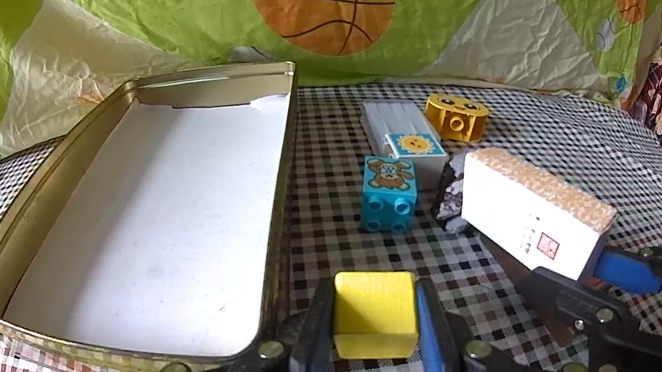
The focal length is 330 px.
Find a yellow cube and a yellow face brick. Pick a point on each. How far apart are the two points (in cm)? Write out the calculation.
Yellow cube: at (373, 314), depth ≈ 10.5 cm
Yellow face brick: at (457, 115), depth ≈ 29.3 cm
Offset in the image plane ≈ 14.6 cm
Depth offset = 29.3 − 10.5 = 18.8 cm
Distance = √(offset in the image plane² + depth offset²) = √(14.6² + 18.8²) = 23.8 cm
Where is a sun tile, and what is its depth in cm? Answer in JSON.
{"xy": [417, 145], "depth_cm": 22.8}
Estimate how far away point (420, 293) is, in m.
0.11
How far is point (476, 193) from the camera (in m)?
0.16
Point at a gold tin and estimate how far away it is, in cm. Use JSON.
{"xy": [283, 183], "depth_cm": 15.2}
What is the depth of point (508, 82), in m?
0.42
